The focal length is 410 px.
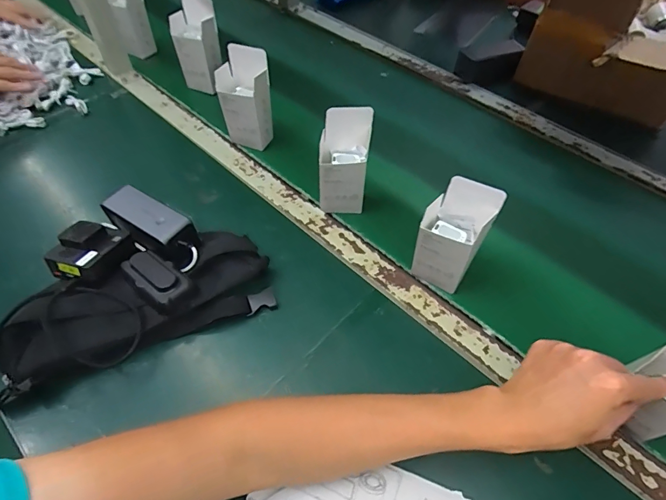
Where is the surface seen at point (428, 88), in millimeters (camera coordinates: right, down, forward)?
(187, -316, 811)

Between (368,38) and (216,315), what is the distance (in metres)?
0.71

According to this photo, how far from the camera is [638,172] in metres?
0.67

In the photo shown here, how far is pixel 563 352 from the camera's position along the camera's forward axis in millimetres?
373

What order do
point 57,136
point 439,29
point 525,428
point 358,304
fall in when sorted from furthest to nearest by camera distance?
point 439,29 > point 57,136 > point 358,304 > point 525,428

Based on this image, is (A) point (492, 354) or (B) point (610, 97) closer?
(A) point (492, 354)

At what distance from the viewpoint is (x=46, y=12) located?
0.83 meters

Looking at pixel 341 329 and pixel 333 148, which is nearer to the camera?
pixel 341 329

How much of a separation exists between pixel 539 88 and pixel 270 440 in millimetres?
762

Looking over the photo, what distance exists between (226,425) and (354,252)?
0.948ft

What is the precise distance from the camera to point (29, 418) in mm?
435

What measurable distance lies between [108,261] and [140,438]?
0.26 meters

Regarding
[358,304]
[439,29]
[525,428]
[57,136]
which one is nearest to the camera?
[525,428]

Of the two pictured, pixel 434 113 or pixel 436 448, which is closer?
pixel 436 448

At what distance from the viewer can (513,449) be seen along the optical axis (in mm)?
359

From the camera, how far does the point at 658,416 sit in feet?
1.36

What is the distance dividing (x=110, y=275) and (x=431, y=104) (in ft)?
2.05

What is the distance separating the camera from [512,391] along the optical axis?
0.38m

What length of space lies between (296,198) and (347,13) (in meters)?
0.63

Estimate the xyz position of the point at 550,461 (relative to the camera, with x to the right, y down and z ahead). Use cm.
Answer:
(21.9, 21.3, 41.7)

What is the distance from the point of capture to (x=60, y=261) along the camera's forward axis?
1.607 ft

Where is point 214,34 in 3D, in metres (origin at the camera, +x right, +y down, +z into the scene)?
(-0.204, -0.372, 0.713)

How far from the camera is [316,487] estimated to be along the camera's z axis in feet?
1.27
